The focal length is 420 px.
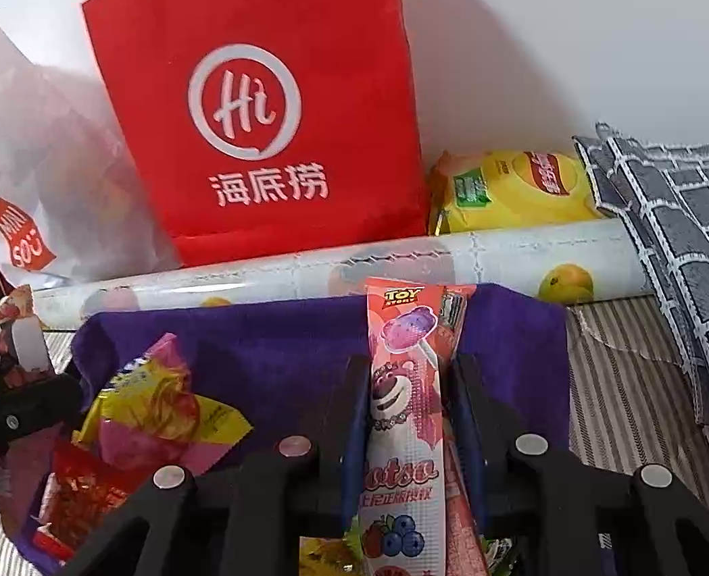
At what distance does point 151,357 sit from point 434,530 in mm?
201

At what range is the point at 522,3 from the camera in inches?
11.00

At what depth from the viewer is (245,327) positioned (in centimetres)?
28.9

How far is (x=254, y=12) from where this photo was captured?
0.681ft

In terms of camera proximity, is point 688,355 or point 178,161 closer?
point 688,355

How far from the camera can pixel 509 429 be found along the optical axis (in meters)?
0.085

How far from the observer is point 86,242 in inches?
12.87

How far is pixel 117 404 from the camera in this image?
0.200m

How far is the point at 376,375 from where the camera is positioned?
111 mm

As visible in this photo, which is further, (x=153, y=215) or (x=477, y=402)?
(x=153, y=215)

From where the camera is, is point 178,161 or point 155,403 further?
point 178,161

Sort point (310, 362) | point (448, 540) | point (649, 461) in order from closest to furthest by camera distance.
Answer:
point (448, 540)
point (649, 461)
point (310, 362)

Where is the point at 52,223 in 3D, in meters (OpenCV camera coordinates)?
(-0.276, -0.051, 0.300)

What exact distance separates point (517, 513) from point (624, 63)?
409 millimetres

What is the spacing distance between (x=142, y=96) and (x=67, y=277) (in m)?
0.202

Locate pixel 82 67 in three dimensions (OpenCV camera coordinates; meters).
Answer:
(-0.326, -0.242, 0.354)

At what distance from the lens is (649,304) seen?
0.834ft

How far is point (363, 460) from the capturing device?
96mm

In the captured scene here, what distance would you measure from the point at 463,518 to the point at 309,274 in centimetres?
21.5

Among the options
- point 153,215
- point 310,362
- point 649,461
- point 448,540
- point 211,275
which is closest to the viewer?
point 448,540

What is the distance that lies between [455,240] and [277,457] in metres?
0.224

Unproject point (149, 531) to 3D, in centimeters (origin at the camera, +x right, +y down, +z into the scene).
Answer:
(-4.0, 4.5, 6.1)

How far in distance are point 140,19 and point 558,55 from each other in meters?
0.350
